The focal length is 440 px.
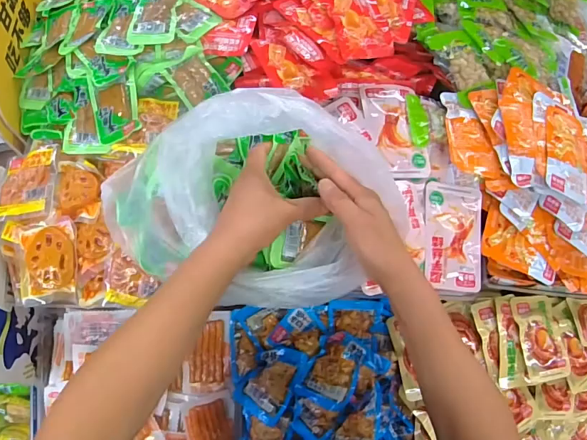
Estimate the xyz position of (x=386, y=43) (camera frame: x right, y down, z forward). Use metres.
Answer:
(0.123, -0.222, 0.508)

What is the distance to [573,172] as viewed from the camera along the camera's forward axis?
1.530ft

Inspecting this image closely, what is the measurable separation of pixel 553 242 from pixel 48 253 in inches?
24.57

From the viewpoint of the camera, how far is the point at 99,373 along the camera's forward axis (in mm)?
285

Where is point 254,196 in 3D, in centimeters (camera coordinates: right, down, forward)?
(-3.4, -2.0, 38.6)

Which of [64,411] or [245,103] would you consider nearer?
[64,411]

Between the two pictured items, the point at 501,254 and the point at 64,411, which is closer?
the point at 64,411

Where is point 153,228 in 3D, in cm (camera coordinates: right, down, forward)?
(-14.3, 0.7, 43.2)

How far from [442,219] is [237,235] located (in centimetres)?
27.5

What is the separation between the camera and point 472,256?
1.635ft

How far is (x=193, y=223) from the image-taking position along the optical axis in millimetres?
416

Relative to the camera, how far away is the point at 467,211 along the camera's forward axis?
1.682 ft

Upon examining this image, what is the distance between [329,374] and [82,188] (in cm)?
37.5

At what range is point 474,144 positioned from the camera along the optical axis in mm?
509

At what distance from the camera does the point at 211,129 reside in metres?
0.40

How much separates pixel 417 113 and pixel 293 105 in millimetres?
231

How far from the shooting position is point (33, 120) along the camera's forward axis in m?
0.51

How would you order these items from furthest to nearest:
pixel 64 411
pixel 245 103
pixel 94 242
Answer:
pixel 94 242, pixel 245 103, pixel 64 411

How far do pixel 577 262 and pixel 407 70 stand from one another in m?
0.33

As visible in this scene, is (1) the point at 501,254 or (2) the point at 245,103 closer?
(2) the point at 245,103

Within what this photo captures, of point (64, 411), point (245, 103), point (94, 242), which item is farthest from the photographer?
point (94, 242)

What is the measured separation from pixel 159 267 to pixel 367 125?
0.30m

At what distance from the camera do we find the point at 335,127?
0.37 metres
